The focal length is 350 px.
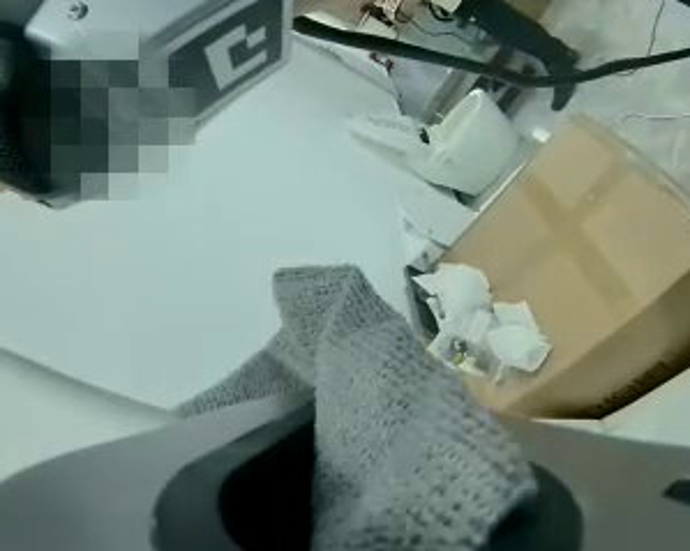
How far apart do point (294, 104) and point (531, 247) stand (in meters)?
1.74

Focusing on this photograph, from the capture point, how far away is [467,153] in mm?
1931

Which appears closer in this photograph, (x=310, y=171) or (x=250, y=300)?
(x=250, y=300)

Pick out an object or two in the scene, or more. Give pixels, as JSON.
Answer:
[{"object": "grey cloth", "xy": [386, 476]}]

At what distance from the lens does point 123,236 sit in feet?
2.71

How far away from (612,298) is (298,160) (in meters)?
1.34

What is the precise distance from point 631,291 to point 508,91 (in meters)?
2.08

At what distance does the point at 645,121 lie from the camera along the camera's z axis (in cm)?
115.5

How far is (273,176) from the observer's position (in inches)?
53.10

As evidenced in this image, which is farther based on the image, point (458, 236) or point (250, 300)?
point (458, 236)

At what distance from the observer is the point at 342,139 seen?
1934mm

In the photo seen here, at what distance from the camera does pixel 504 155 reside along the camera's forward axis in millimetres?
1962

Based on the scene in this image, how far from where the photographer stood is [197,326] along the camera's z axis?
79.6 centimetres

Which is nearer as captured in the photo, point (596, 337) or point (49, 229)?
point (596, 337)

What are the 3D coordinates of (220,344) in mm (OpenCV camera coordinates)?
(-291, 167, 798)

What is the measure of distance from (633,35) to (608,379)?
6.223ft

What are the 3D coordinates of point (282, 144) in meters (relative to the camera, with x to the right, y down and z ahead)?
(-0.301, -0.624, 1.560)

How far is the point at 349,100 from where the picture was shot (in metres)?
2.60
